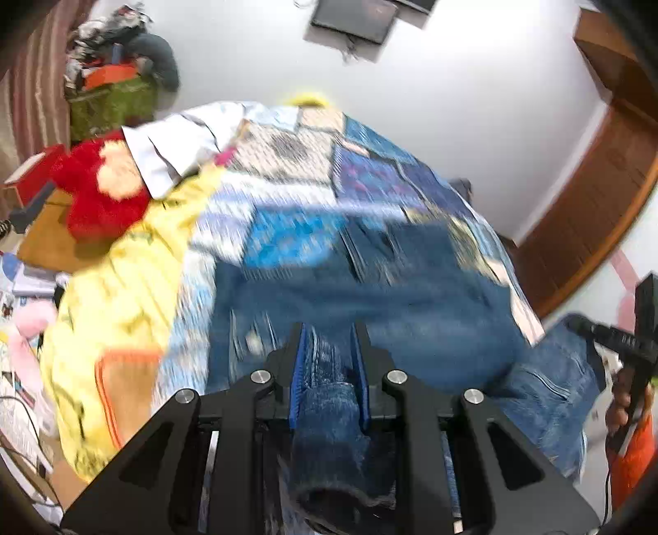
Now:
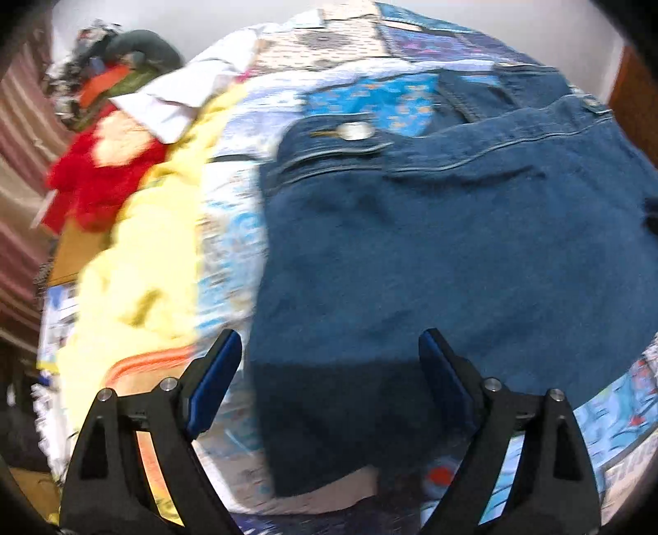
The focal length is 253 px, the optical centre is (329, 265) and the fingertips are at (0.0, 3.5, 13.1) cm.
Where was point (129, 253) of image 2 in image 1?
[129, 287]
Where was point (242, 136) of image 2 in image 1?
[210, 233]
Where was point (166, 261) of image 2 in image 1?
[155, 302]
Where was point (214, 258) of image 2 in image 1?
[184, 310]
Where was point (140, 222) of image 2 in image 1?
[135, 267]
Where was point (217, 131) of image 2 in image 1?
[194, 213]
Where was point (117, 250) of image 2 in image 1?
[116, 278]
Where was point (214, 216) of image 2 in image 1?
[187, 288]
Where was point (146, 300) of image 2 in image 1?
[136, 319]
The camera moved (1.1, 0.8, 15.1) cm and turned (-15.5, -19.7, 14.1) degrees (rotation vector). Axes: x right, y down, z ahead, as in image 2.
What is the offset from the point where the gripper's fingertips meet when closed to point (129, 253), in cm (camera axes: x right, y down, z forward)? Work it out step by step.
In image 1: (129, 287)
Lens distortion: too large to triangulate
Depth by eye ≈ 14.4 cm
Right of the camera ≈ -14.7 cm
Down from the camera ≈ -0.8 cm
Offset = (right, down, depth) - fingertips = (-14.7, -0.8, 14.4) - (0.0, 3.5, 13.1) = (-14.7, -4.3, 1.3) cm
Would closing now pinch that exact spot? no
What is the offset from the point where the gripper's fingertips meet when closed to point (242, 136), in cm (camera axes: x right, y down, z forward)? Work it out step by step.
In image 1: (210, 233)
Lens distortion: too large to triangulate
Depth by eye ≈ 20.6 cm
Right of the camera ≈ -8.1 cm
Down from the camera ≈ -12.1 cm
Offset = (right, down, depth) - fingertips = (-8.1, -12.1, 20.6) - (0.0, 3.5, 13.1) = (-8.1, -15.6, 7.5) cm
Would closing now pinch that exact spot? no
